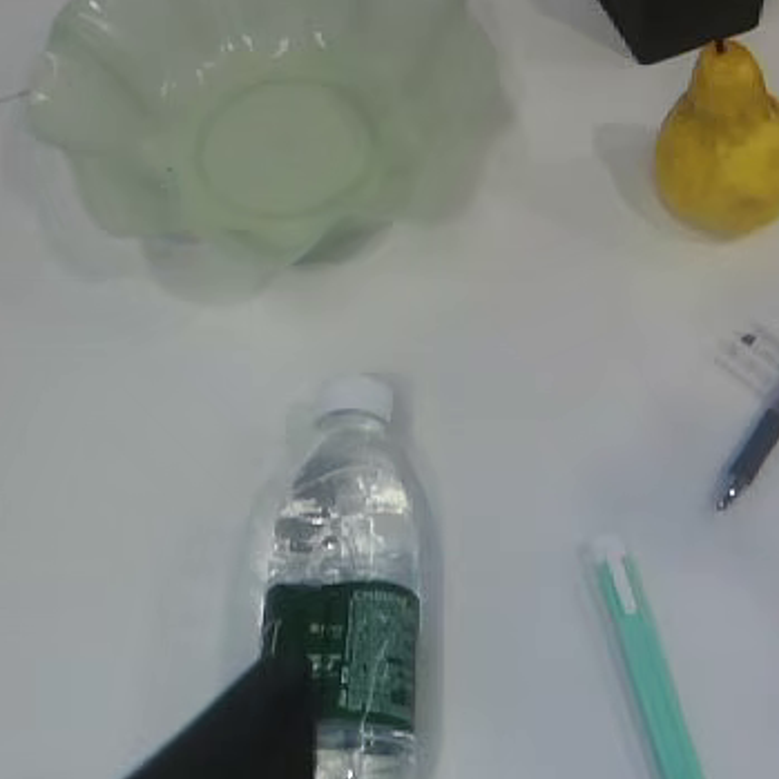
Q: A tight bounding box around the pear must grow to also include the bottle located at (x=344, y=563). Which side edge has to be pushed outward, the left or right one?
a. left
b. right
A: a
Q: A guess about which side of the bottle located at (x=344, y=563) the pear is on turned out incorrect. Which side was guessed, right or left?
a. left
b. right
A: a
